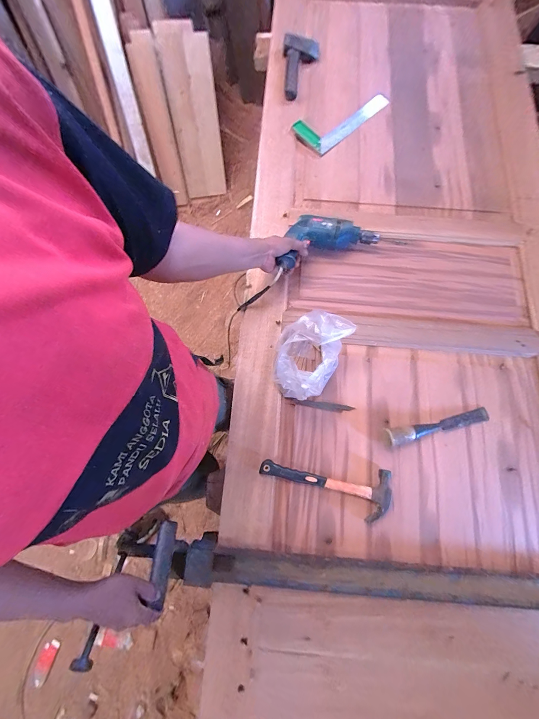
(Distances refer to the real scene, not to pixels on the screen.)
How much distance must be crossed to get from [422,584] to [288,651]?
28.5 centimetres

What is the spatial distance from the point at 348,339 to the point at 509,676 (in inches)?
27.70

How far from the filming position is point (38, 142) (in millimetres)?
182

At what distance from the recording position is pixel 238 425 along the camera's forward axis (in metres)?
0.650

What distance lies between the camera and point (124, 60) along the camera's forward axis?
1.403 m

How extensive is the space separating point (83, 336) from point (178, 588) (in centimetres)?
158.7

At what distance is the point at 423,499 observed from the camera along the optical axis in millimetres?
624

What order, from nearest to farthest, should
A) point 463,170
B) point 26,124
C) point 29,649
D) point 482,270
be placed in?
point 26,124
point 482,270
point 463,170
point 29,649

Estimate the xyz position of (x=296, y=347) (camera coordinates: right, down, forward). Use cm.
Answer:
(5.6, -2.6, 61.4)

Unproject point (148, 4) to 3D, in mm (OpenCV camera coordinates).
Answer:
(-561, -1650, 1364)

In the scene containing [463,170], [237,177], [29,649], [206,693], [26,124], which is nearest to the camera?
[26,124]

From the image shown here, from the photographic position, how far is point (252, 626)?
1.840 ft

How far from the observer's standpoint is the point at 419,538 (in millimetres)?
599

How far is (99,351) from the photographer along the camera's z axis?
0.212 m

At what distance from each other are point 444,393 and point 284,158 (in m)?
0.799

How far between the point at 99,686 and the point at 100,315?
1971 mm

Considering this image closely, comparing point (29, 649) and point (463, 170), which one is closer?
point (463, 170)

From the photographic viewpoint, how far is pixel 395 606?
0.574m

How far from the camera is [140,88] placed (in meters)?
1.511

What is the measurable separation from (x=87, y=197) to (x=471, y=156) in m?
1.207

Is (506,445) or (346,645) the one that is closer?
(346,645)

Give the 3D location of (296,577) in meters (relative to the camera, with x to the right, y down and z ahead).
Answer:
(0.053, 0.430, 0.577)

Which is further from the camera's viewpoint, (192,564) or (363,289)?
(363,289)
